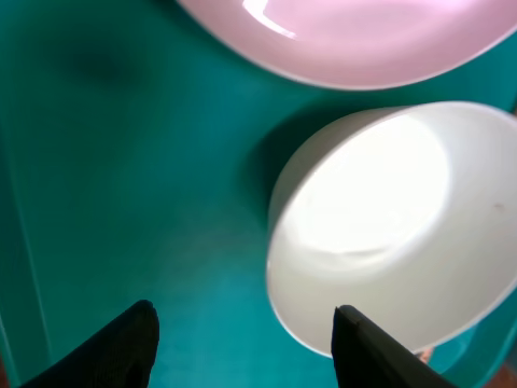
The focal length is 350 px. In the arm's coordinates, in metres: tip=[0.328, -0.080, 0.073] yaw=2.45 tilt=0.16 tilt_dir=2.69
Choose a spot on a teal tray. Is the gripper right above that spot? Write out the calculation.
Teal tray: at (120, 135)
Going straight down, the gripper lands at: (218, 197)
Offset right in the picture ≈ -0.041 m
Offset up in the picture ≈ 0.032 m
Picture right, in the arm's axes = (cos(yaw), sin(yaw)) = (cos(2.45), sin(2.45)) = (-0.770, 0.638)
Picture up, in the arm's axes = (-sin(yaw), cos(yaw)) = (-0.638, -0.770)
Move = offset right × picture right + offset up × picture up = -0.041 × (-0.770, 0.638) + 0.032 × (-0.638, -0.770) = (0.011, -0.051) m
New position = tip + move = (0.328, -0.080) + (0.011, -0.051) = (0.339, -0.131) m
Length of the move = √(0.011² + (-0.051)²) = 0.052 m
Lined up (within 0.02 m)? 0.052 ≥ 0.02, so no
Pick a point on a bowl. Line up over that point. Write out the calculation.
Bowl: at (411, 205)
Going straight down, the gripper lands at: (218, 197)
Offset right in the picture ≈ 0.100 m
Offset up in the picture ≈ -0.008 m
Picture right, in the arm's axes = (cos(yaw), sin(yaw)) = (cos(2.45), sin(2.45)) = (-0.770, 0.638)
Picture up, in the arm's axes = (-sin(yaw), cos(yaw)) = (-0.638, -0.770)
Move = offset right × picture right + offset up × picture up = 0.100 × (-0.770, 0.638) + (-0.008) × (-0.638, -0.770) = (-0.072, 0.070) m
New position = tip + move = (0.328, -0.080) + (-0.072, 0.070) = (0.256, -0.010) m
Length of the move = √((-0.072)² + 0.070²) = 0.100 m
Lined up already (within 0.02 m)? 0.100 ≥ 0.02, so no
